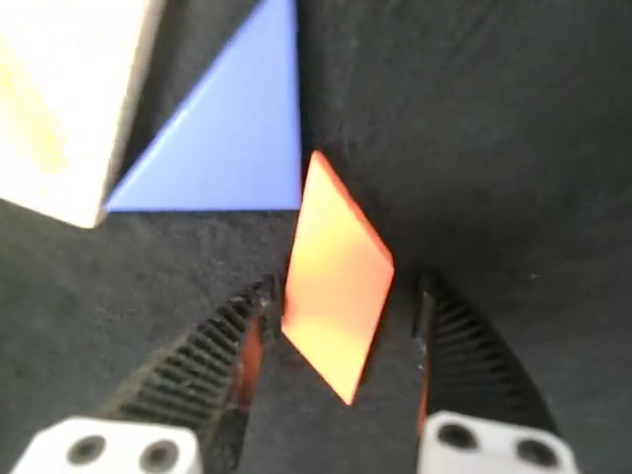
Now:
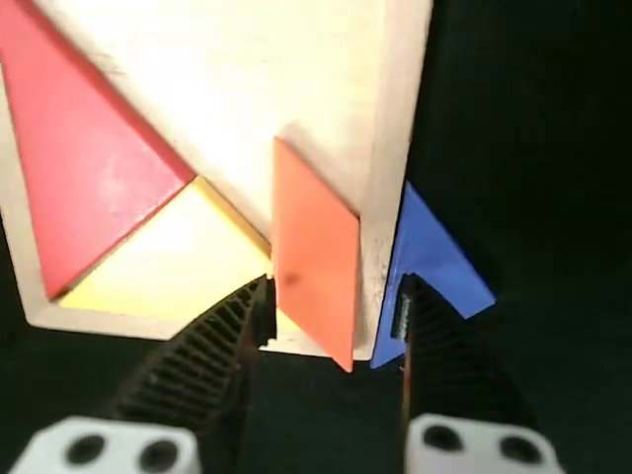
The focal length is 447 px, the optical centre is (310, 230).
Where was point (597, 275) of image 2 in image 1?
[389, 210]
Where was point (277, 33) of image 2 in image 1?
out of view
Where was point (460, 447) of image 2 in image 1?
on the gripper
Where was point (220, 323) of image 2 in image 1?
on the gripper
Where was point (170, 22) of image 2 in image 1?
out of view
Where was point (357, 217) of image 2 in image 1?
moved
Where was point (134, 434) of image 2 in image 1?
on the gripper
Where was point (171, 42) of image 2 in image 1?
out of view
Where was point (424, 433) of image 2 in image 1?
on the gripper
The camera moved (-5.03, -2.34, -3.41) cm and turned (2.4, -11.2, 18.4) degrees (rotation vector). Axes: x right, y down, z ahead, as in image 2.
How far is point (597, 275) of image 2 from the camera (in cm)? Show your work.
Match in image 1: (389, 210)
Lens distortion: small
With the camera's turn undone = (389, 210) rotated by (-2.4, 11.2, -18.4) degrees = (474, 188)
Disparity in x = 474 - 597 = -123 px
Pixels from centre = 474 - 310 = 164 px
Depth = (focal length · move right - pixels from centre · move ahead) / disparity = (447 · (-5.03) - 164 · (-3.41)) / (-123) = (-2248.41 - (-559.24)) / (-123) = -1689.17 / (-123) = 13.7 cm
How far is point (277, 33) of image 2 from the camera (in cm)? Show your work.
Match in image 1: out of view, so can't triangulate
Depth ≈ 11.5 cm
